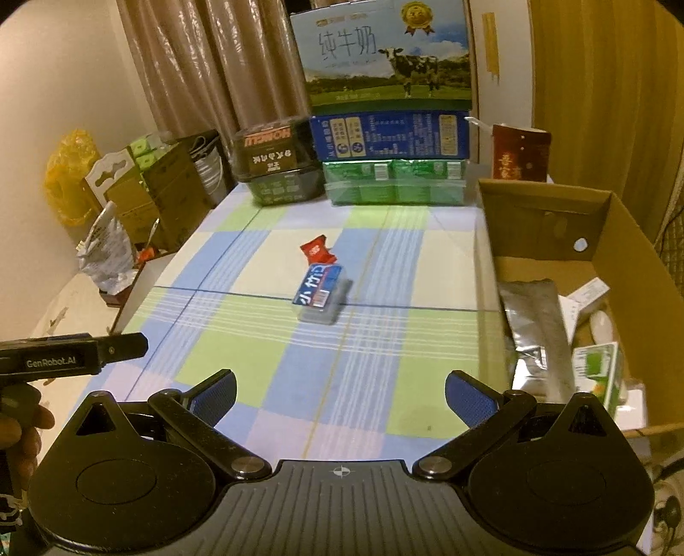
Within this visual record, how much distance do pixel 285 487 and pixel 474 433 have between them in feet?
0.147

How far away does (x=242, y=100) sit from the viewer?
1406 millimetres

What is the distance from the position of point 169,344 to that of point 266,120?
1.475 meters

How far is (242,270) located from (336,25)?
0.447 meters

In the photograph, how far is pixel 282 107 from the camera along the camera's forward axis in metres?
1.431

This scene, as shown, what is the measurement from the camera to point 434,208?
566mm

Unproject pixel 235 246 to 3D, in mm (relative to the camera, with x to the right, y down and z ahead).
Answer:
(-205, -96, 601)

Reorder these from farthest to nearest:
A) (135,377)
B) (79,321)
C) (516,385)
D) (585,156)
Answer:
(79,321) → (585,156) → (135,377) → (516,385)

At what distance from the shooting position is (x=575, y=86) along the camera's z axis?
0.445 m

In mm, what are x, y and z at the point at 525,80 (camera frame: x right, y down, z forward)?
(436, -509, 535)

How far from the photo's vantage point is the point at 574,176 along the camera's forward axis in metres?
0.600

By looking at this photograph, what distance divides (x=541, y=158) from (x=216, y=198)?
160.5cm

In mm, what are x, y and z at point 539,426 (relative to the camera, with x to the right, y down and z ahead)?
(57, 37, 73)

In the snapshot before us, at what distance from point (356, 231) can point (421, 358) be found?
0.278m

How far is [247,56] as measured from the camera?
4.033 feet

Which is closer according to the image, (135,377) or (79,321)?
(135,377)

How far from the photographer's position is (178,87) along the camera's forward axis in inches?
55.73

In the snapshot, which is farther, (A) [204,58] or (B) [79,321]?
(A) [204,58]

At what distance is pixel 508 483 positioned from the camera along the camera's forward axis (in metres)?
0.047

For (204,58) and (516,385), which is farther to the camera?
(204,58)

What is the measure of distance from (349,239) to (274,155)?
0.233 metres

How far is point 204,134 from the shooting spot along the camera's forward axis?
152.4 centimetres

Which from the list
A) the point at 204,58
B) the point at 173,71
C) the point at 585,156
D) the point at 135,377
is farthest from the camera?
the point at 173,71
